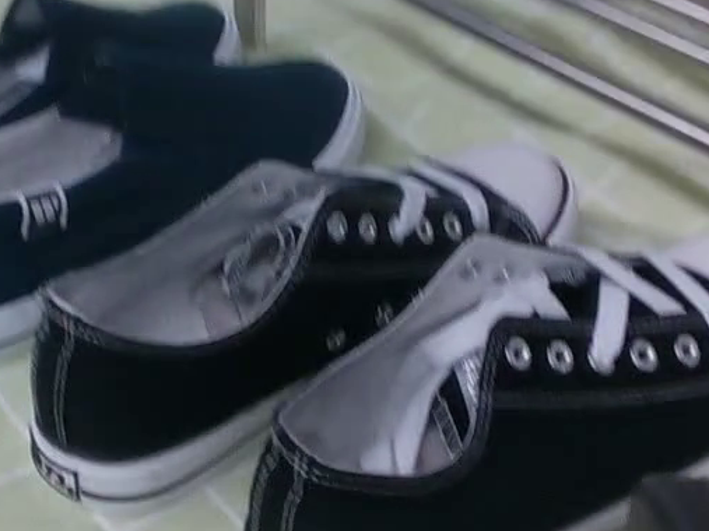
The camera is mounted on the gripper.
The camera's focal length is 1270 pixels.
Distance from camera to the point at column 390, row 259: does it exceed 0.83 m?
No.
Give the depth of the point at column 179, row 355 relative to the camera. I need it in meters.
0.454 m.
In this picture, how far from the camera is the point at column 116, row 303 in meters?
0.495 m.
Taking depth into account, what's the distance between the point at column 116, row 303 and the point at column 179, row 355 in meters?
0.055 m.
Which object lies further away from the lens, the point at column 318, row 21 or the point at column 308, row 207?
The point at column 318, row 21.
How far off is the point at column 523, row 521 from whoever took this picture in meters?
0.438 m.
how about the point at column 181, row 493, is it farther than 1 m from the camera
No.
